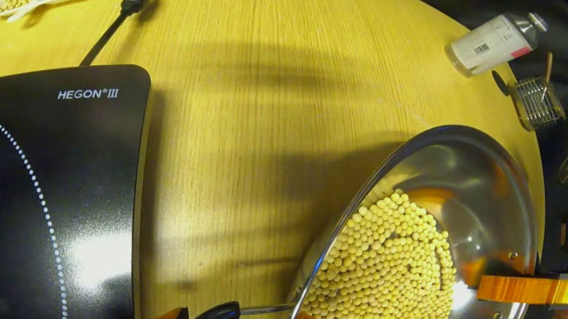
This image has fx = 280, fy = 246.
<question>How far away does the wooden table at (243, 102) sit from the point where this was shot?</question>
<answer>Approximately 19.2 centimetres.</answer>
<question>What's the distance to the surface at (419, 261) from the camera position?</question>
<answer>19.5 centimetres from the camera.</answer>
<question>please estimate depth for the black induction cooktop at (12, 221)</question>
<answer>8.4 centimetres.</answer>
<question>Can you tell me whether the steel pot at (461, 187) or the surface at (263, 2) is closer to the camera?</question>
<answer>That would be the steel pot at (461, 187).</answer>
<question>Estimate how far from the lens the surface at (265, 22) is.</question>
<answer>I'd estimate 22.3 centimetres.</answer>
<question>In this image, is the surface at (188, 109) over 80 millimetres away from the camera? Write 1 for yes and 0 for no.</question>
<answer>1</answer>
